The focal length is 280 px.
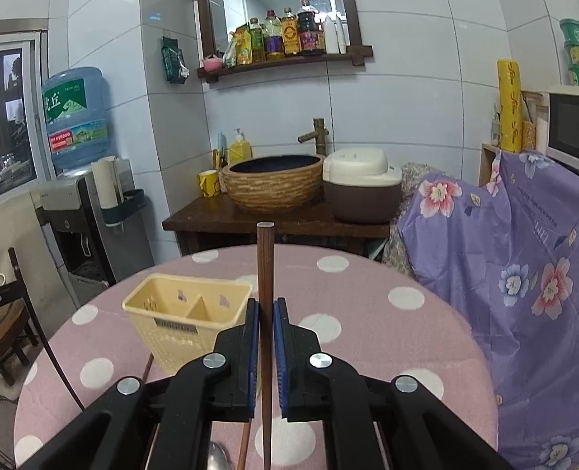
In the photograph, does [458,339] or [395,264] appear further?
[395,264]

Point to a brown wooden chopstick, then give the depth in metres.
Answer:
(265, 261), 0.121 metres

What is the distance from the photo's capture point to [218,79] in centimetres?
112.4

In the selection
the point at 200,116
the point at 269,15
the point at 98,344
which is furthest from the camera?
the point at 200,116

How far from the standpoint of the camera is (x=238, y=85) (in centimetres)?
112.2

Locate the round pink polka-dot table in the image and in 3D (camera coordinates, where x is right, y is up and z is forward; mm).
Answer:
(423, 342), at (211, -165, 373)

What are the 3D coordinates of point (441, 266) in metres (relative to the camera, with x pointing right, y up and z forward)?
(0.422, -0.084, 0.685)

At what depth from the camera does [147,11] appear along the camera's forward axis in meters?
0.698

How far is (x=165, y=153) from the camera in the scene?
3.155ft

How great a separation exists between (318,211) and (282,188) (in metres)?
0.142

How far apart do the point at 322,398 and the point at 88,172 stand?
101.5 cm

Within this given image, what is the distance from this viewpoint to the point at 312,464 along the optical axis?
227 mm

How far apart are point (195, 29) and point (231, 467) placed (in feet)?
5.041

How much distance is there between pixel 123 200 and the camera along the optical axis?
0.840 m

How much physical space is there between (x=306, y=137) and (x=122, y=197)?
2.368 ft

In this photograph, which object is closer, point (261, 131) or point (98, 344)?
point (98, 344)

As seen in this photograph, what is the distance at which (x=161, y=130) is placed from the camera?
0.924 meters

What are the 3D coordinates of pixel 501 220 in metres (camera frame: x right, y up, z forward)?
(0.671, 0.047, 0.684)

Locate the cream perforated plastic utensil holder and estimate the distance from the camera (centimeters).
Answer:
(185, 320), 24.7 centimeters

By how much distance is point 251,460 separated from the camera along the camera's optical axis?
0.233m
